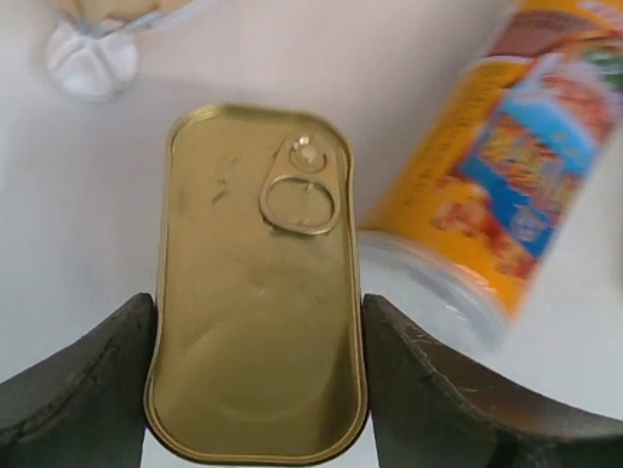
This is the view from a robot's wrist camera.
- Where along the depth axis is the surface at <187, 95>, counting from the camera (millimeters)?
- 231 millimetres.
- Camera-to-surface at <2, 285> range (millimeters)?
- 198 millimetres.
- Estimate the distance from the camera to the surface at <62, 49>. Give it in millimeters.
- 206 millimetres.
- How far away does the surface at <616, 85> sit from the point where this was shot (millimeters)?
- 209 millimetres.
